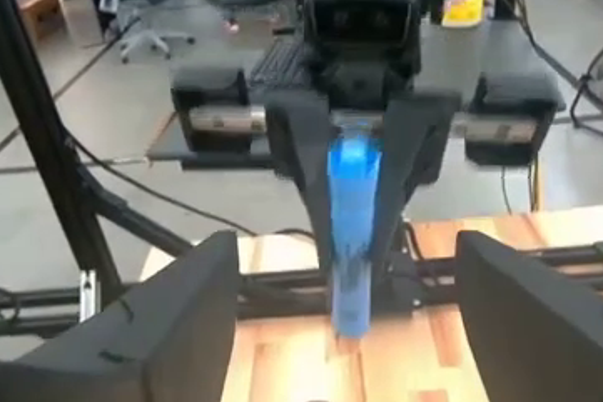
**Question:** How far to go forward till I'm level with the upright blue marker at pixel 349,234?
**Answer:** 8.6 centimetres.

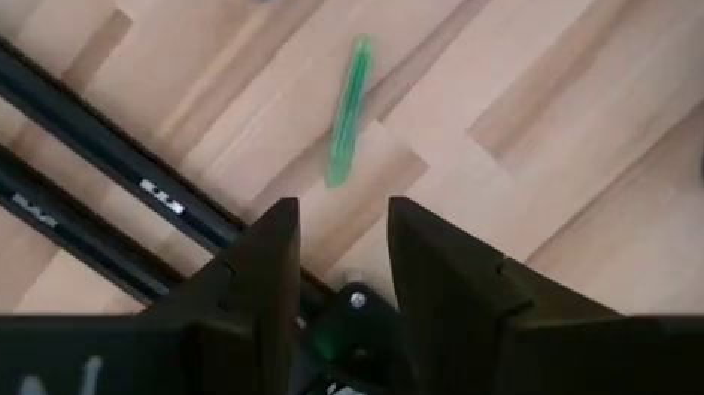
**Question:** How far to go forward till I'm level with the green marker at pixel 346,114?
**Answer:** 17.1 centimetres.

